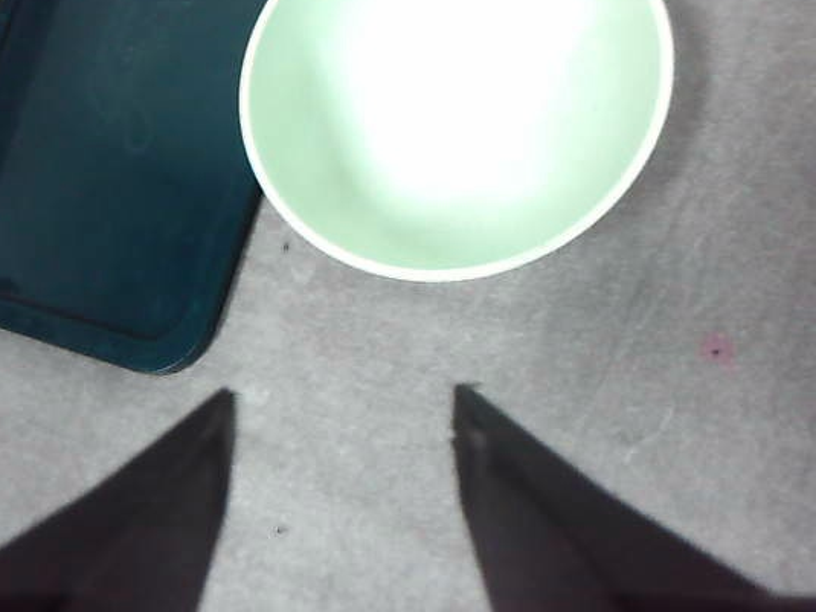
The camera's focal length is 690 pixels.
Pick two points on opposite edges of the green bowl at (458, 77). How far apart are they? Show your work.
Physical size ≈ 13.6 cm
Opposite edges: (241, 81), (671, 81)
Size in the image = 671 − 241 = 430 px
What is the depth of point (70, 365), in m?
0.29
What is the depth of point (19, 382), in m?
0.29
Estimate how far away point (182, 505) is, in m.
0.09
